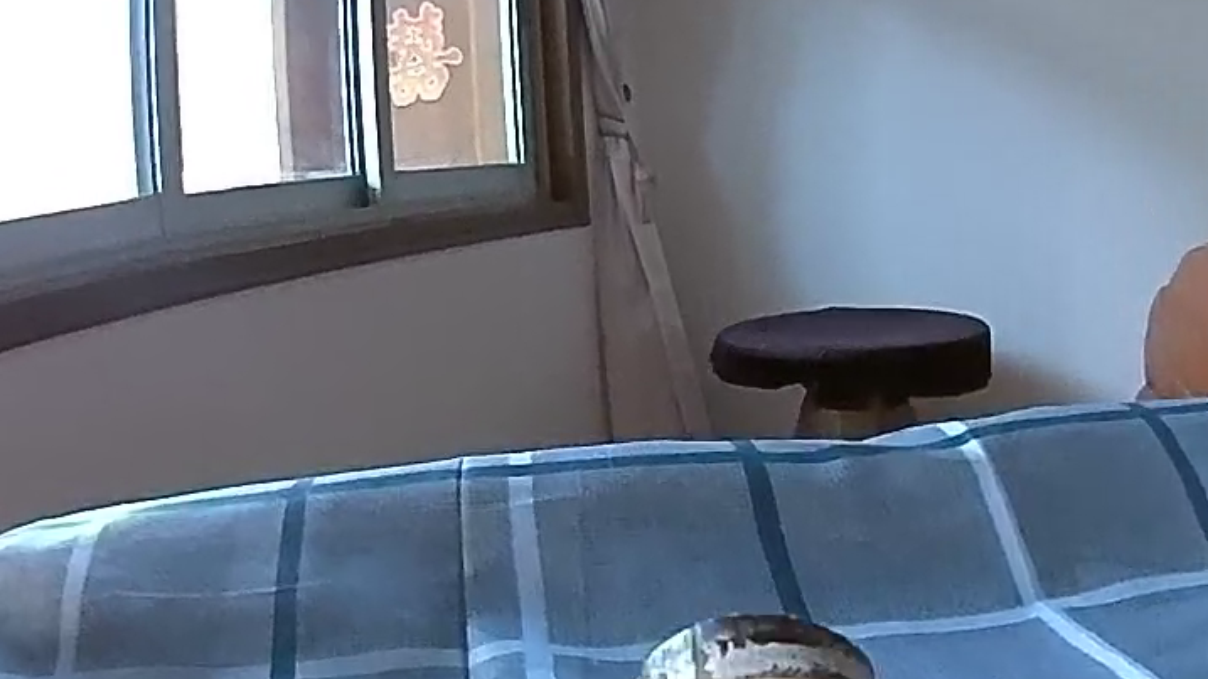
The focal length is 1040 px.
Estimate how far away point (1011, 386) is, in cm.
259.3
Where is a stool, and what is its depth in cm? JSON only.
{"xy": [865, 366], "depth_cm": 213.1}
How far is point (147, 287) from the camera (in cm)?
123.4
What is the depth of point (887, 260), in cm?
259.2
